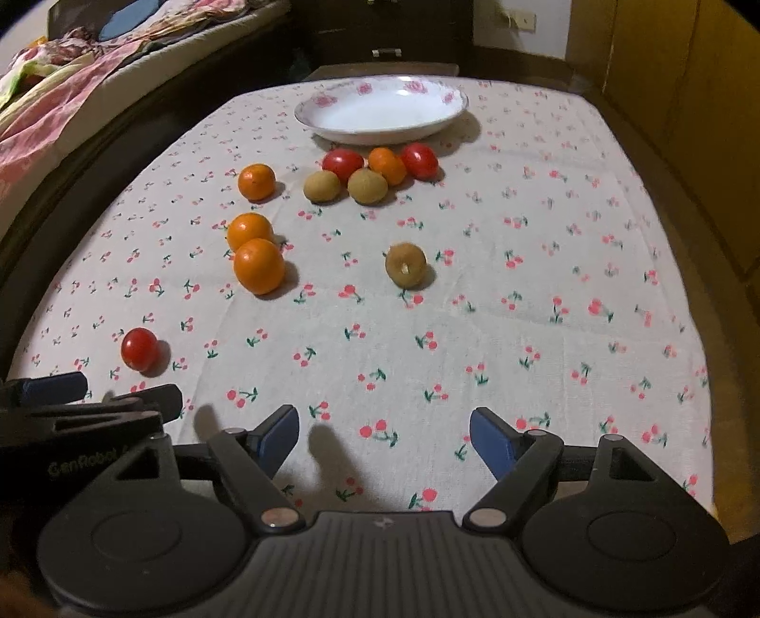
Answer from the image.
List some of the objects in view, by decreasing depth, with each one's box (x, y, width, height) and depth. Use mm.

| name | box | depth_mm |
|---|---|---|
| white floral plate | [294, 76, 174, 70] | 365 |
| orange fruit | [238, 164, 38, 37] | 273 |
| red tomato | [400, 143, 38, 38] | 271 |
| red tomato | [322, 148, 42, 36] | 270 |
| orange fruit | [368, 147, 39, 39] | 263 |
| brown round fruit | [303, 170, 39, 33] | 263 |
| brown round fruit | [347, 168, 41, 37] | 257 |
| orange fruit | [227, 212, 47, 39] | 229 |
| brown round fruit | [385, 243, 43, 47] | 209 |
| orange fruit | [233, 238, 52, 57] | 209 |
| red tomato | [121, 328, 38, 45] | 189 |

